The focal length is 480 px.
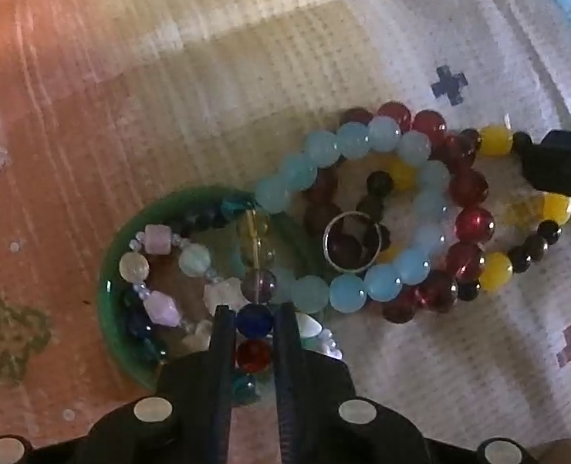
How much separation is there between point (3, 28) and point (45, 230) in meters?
0.096

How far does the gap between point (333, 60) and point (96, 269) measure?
114 mm

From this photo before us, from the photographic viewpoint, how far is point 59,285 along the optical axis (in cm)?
14.5

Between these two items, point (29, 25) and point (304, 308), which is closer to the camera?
point (304, 308)

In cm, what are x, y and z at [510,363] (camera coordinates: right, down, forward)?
(8.2, 4.8, 15.4)

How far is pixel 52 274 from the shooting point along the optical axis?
145 mm

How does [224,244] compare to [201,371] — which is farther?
[224,244]

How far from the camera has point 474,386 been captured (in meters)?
0.151

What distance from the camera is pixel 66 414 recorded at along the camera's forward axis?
5.23 inches

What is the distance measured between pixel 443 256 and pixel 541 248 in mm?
45

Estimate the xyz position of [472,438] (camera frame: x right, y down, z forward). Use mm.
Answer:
(67, 73, 147)

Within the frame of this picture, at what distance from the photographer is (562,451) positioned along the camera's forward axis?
0.141m

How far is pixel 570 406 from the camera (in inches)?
5.94

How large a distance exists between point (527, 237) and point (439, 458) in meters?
0.116

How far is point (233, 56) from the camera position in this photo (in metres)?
0.168

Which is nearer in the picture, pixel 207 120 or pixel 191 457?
pixel 191 457

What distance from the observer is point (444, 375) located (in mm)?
152
